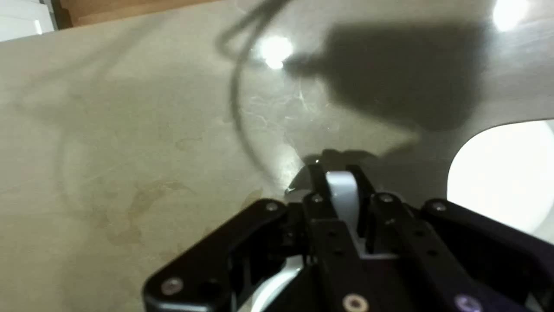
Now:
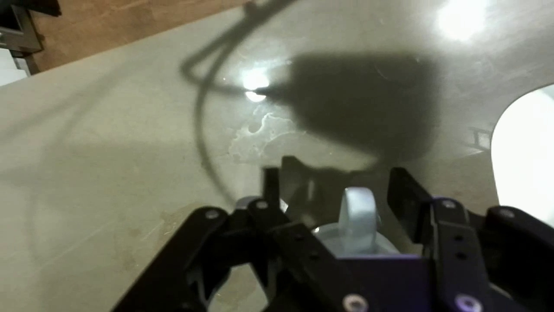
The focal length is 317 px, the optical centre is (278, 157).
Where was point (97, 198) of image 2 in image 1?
[79, 160]
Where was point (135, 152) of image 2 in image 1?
[116, 123]
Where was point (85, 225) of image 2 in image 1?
[67, 182]
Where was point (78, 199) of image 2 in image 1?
[63, 158]
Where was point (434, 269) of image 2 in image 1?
on the gripper
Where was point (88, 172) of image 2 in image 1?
[73, 135]
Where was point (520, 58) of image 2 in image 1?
[492, 92]
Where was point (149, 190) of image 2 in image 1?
[126, 160]
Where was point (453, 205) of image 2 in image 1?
on the gripper
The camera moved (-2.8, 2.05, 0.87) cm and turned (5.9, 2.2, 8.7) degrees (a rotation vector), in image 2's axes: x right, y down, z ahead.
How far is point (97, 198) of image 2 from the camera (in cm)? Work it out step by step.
Match in image 1: (79, 160)
Lens distortion: small
With the camera's turn undone = (79, 160) rotated by (-5.9, -2.2, -8.7) degrees = (65, 225)
Parallax in x = 65 - 97 = -32 px
Pixels from centre = 65 - 278 = -213 px
Depth = (focal length · move right - pixels from centre · move ahead) / parallax = (317 · (-2.8) - (-213) · 0.87) / (-32) = (-887.6 - (-185.31)) / (-32) = -702.29 / (-32) = 21.9 cm
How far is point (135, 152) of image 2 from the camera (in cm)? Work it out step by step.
Match in image 1: (116, 123)
Lens distortion: small
With the camera's turn undone = (116, 123) rotated by (-5.9, -2.2, -8.7) degrees = (100, 182)
Parallax in x = 100 - 135 = -35 px
Pixels from centre = 100 - 278 = -178 px
Depth = (focal length · move right - pixels from centre · move ahead) / parallax = (317 · (-2.8) - (-178) · 0.87) / (-35) = (-887.6 - (-154.86)) / (-35) = -732.74 / (-35) = 20.9 cm
